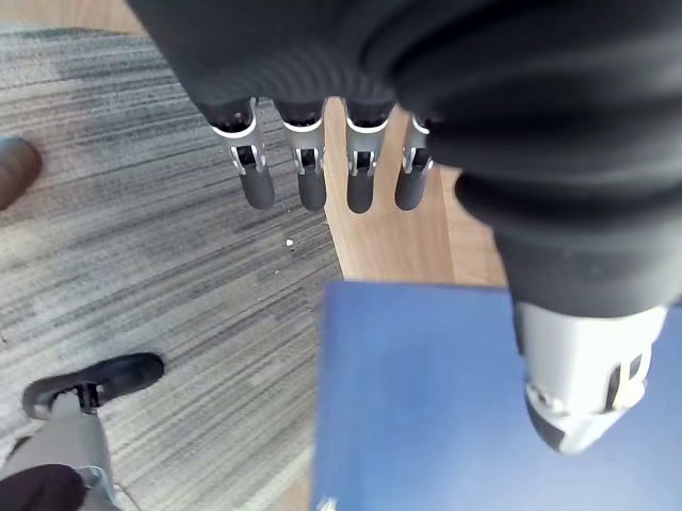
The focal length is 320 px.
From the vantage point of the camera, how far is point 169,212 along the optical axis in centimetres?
56.5

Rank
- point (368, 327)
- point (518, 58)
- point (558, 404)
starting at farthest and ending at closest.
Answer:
point (368, 327) → point (558, 404) → point (518, 58)

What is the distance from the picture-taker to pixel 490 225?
0.054 meters

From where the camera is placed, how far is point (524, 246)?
4.9 centimetres

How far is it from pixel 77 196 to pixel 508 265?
624 millimetres

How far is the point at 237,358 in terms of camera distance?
2.234 feet

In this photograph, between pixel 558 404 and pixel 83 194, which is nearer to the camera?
pixel 558 404

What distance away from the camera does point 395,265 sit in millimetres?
832

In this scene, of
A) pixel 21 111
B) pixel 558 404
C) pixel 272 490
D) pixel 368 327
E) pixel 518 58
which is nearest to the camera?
pixel 518 58

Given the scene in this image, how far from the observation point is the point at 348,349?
0.652 feet

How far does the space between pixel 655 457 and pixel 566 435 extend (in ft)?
0.304

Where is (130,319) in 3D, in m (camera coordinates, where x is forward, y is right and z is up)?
(0.552, -0.374, -0.092)

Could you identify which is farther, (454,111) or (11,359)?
(11,359)

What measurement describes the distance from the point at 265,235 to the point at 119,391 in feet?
1.205

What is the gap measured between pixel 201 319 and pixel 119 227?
8.37 inches

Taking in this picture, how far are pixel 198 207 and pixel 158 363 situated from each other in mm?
290

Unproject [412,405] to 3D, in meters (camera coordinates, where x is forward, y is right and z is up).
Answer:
(0.176, 0.034, -0.076)

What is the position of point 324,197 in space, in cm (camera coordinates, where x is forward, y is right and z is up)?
(17.8, -1.4, 3.8)

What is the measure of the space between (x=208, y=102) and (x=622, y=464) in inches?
7.50

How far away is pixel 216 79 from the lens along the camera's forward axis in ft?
0.204

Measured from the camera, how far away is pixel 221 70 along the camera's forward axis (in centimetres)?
6.0

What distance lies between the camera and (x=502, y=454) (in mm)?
152

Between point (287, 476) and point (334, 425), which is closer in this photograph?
point (334, 425)
